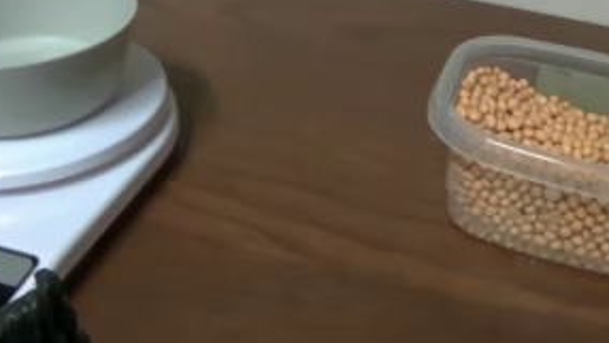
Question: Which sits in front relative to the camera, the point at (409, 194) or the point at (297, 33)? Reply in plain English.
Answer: Pretty sure it's the point at (409, 194).

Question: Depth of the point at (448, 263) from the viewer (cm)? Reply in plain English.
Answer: 34.4cm, roughly.

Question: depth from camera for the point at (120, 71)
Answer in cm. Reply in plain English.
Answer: 36.7cm from the camera.

